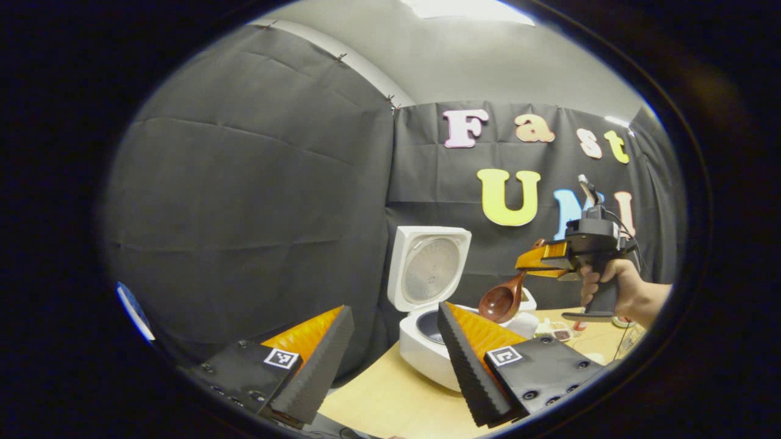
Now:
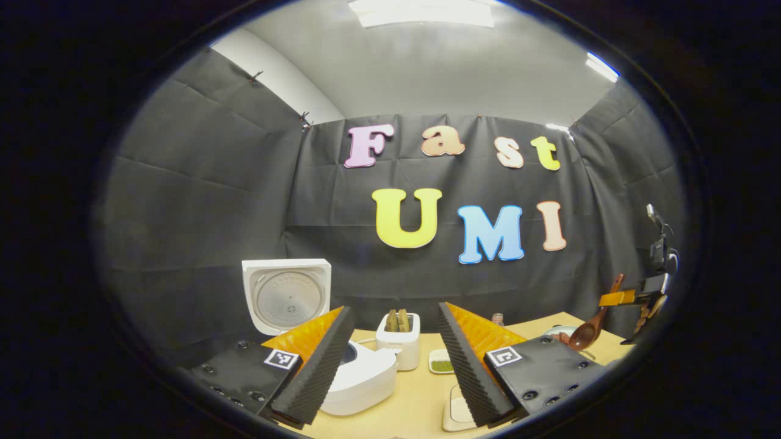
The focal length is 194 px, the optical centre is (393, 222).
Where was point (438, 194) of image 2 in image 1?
[537, 176]
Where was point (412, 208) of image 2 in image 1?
[515, 188]
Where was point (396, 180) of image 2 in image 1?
[498, 161]
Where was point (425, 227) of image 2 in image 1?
[527, 206]
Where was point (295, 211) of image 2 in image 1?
[398, 187]
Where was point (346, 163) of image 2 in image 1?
[447, 143]
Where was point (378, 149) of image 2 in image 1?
[476, 132]
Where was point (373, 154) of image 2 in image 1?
[472, 136]
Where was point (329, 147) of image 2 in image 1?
[425, 128]
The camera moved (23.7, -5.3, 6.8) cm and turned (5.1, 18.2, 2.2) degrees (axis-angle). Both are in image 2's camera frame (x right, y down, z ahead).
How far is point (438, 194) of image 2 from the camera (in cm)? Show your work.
Same point in image 1: (537, 176)
Lens distortion: too large to triangulate
Estimated depth ~ 95.8 cm
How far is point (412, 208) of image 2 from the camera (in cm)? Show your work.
Same point in image 1: (515, 188)
Lens distortion: too large to triangulate
Estimated depth ~ 97.2 cm
